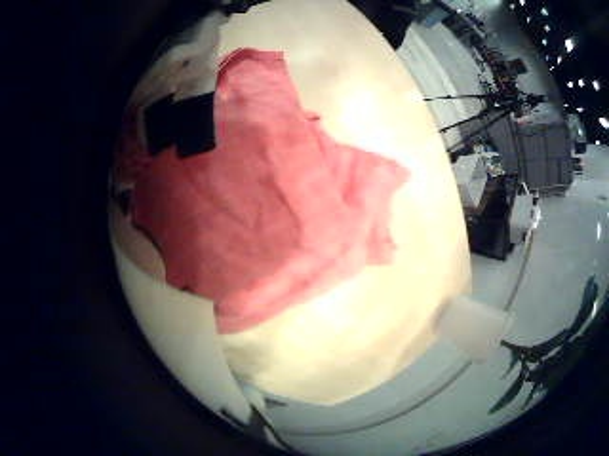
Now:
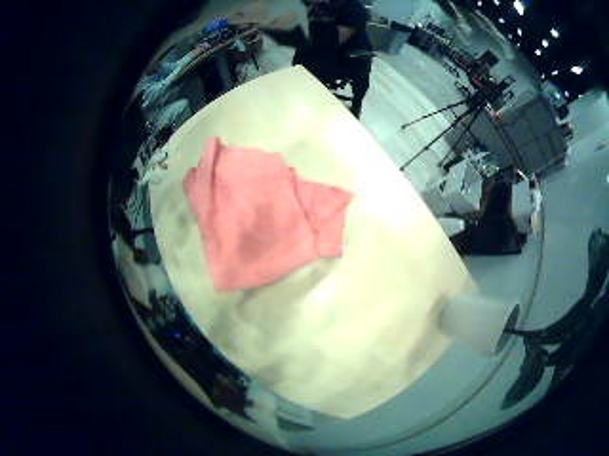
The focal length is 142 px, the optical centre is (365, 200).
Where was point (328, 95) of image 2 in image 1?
[372, 32]
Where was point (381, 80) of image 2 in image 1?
[408, 46]
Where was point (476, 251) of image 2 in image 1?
hidden
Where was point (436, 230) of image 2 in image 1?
[461, 230]
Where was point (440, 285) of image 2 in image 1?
[449, 287]
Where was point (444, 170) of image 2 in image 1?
[451, 156]
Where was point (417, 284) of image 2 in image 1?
[432, 286]
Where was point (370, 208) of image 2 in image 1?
[410, 192]
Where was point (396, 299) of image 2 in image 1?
[411, 302]
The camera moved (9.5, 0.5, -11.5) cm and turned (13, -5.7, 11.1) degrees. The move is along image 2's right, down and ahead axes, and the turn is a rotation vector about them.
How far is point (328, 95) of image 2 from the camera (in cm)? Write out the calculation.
Same point in image 1: (372, 32)
Lens distortion: too large to triangulate
Depth: about 40.9 cm
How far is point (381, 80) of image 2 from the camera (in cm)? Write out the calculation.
Same point in image 1: (408, 46)
Lens distortion: too large to triangulate
Depth: about 168.6 cm
